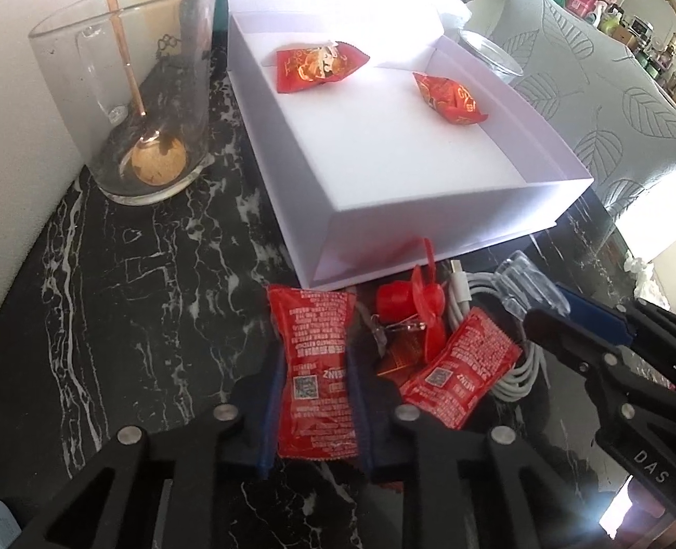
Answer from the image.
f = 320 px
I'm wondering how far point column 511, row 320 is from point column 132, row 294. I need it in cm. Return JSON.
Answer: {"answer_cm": 20.3}
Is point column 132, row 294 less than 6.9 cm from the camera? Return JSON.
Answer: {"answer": false}
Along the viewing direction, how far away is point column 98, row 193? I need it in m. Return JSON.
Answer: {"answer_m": 0.146}
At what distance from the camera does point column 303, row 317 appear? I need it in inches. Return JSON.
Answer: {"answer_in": 4.9}
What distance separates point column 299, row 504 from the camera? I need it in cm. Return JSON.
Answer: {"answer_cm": 10.3}
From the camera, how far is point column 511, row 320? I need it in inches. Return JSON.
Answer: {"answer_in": 6.6}
